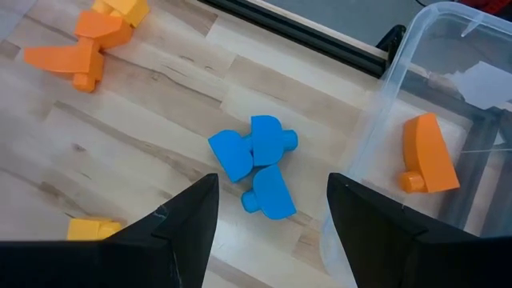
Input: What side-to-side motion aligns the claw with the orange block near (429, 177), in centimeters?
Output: 19.9 cm right.
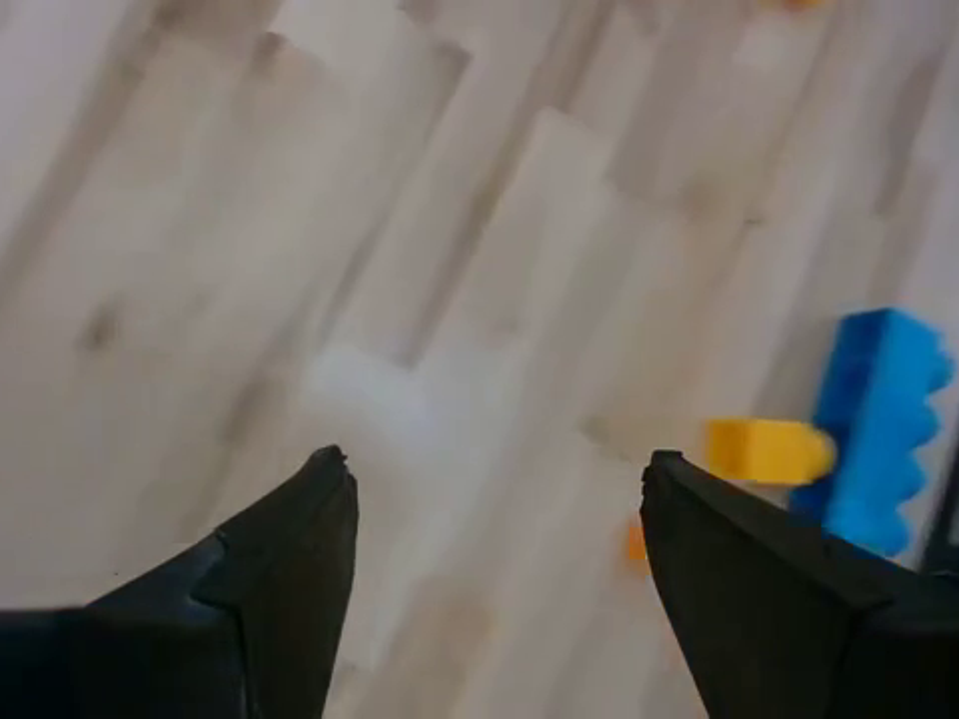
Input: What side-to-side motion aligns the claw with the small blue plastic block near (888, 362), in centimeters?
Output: 22.5 cm right.
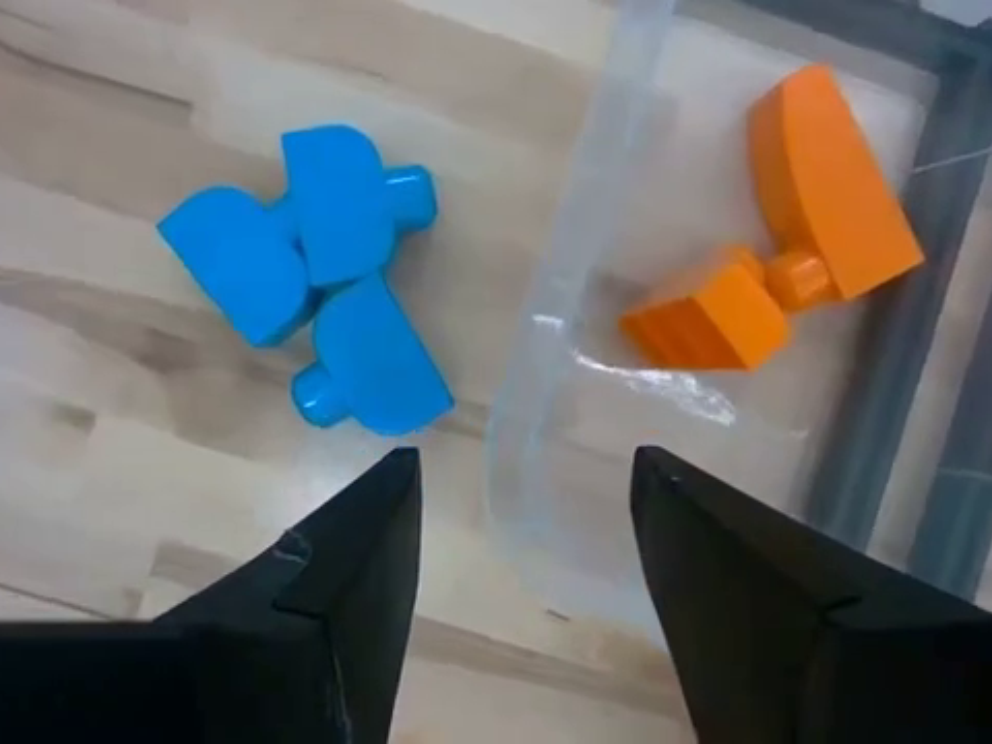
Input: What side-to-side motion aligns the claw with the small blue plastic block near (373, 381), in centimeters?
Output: 5.4 cm left.
